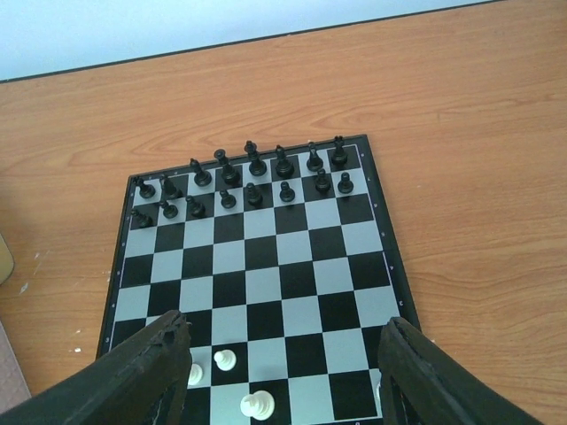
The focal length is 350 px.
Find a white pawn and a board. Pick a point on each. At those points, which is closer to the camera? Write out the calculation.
White pawn: pixel (259, 405), depth: about 25.6 cm
Board: pixel (294, 285), depth: about 30.9 cm
Compare the depths: 25.6 < 30.9
Closer to the camera: white pawn
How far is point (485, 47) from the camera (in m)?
0.445
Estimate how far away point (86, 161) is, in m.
0.460
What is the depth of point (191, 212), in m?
0.363
